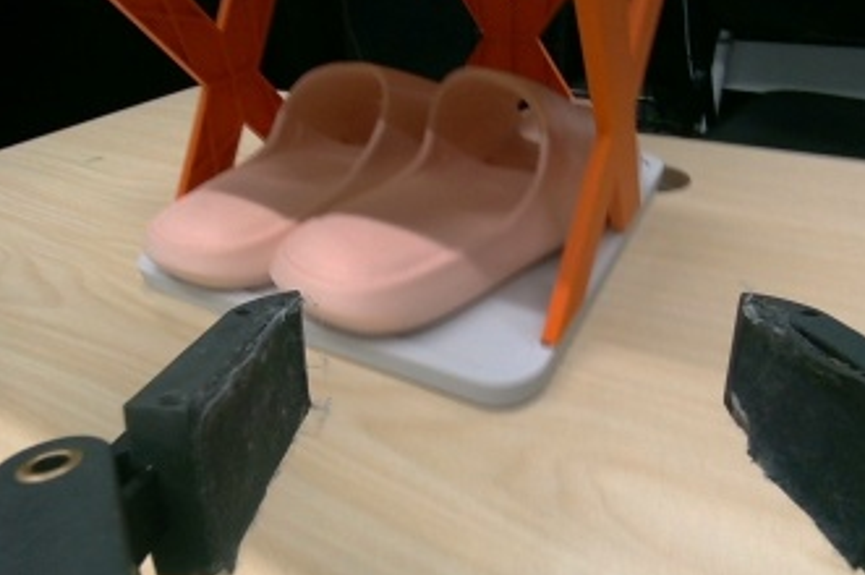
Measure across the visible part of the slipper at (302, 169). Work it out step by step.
Real span: about 16.2 cm
Opposite edges: (187, 281), (401, 74)
Span in pixels = sqrt((401 - 187)^2 + (281 - 74)^2) = 298 px
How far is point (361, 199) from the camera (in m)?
0.288
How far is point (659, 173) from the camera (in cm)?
38.1
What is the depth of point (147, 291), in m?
0.307
